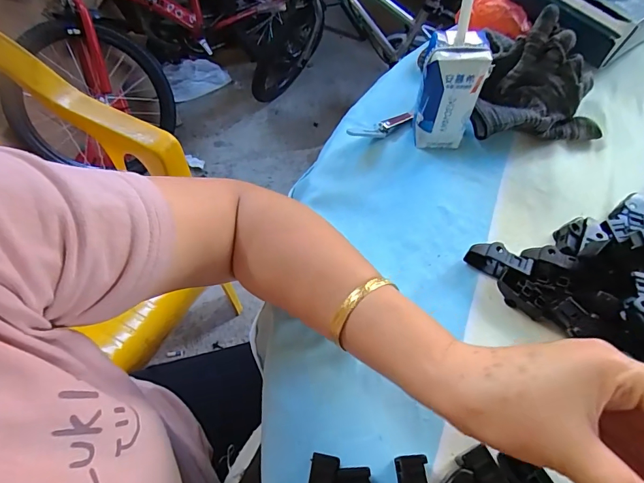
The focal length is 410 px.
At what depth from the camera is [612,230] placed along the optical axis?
1.128 ft

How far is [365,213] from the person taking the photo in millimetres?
370

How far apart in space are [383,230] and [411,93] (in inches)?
6.85

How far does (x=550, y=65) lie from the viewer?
1.324 feet

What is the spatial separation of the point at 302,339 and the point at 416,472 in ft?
0.378

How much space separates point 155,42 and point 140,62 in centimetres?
39.9

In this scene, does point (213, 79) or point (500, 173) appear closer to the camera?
point (500, 173)

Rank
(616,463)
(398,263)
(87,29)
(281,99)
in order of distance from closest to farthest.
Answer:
(616,463) → (398,263) → (87,29) → (281,99)

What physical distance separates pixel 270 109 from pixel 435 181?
146.8 centimetres

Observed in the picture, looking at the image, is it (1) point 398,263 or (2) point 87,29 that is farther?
(2) point 87,29

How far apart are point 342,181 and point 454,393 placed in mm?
239

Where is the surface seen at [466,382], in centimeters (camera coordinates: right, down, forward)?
(6.9, 6.8, 19.5)

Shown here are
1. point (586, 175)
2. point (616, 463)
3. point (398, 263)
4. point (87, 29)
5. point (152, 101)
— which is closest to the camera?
point (616, 463)

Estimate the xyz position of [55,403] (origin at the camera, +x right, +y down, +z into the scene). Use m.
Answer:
(-0.120, 0.073, 0.183)

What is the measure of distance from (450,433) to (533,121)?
1.001 ft

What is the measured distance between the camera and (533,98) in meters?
0.408

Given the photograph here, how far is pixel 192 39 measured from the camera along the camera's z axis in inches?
67.43

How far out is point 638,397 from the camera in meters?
0.179

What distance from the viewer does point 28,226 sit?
0.603ft

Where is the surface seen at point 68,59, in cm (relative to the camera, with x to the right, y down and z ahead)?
(-84.0, -60.5, 134.5)

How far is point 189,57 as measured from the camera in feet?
5.902

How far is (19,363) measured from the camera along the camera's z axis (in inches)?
6.75

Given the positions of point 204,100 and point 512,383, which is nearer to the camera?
point 512,383
